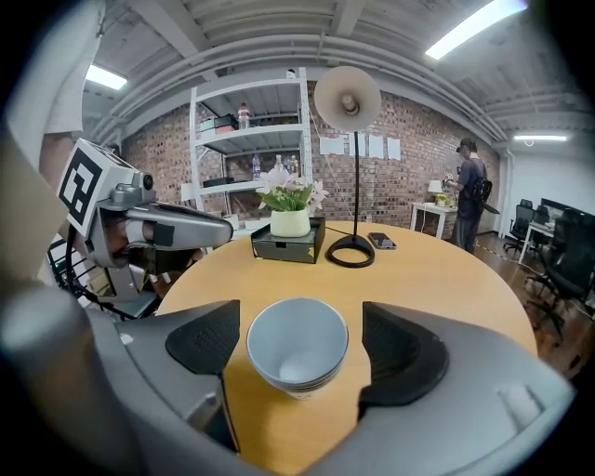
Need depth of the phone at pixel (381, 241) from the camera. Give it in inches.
18.6 in.
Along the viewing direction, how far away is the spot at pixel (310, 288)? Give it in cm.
28.3 cm.
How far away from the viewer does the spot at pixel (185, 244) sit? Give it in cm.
10.9 cm.
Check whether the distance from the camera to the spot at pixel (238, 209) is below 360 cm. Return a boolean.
True
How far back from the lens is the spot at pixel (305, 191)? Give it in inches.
15.2 in.
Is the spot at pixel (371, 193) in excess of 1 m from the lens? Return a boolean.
True
